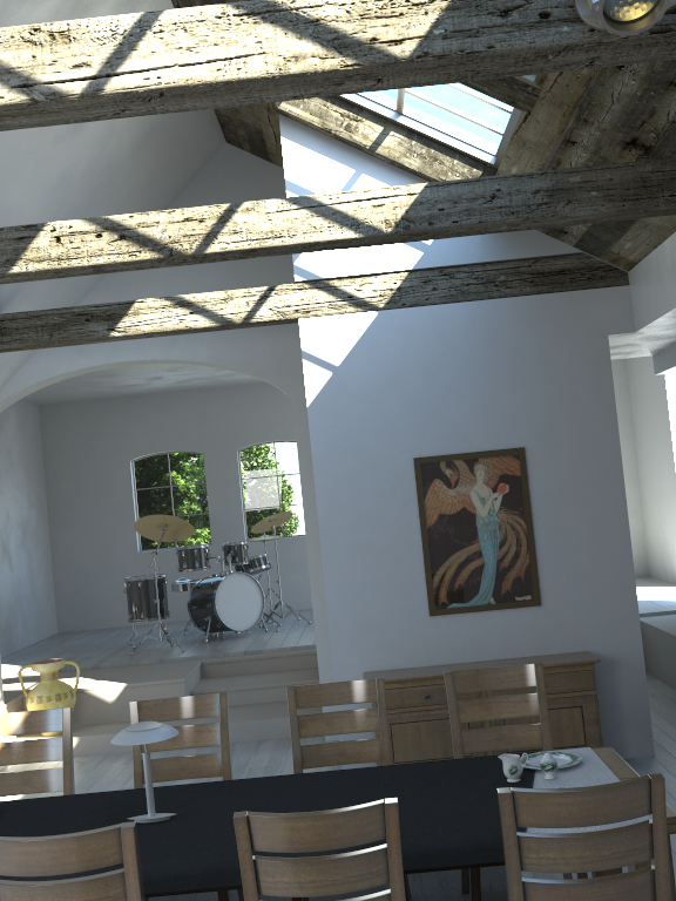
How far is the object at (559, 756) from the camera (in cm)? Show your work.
Edges: (523, 762), (581, 758)
Physical size ≈ 23.0 cm
Size in pixels = √((581 − 523)² + (762 − 758)²) = 58 px
Focal length ≈ 1040 px
Depth = focal length × physical size ÷ size in pixels = 1040 × 23.0 ÷ 58 = 412.4 cm
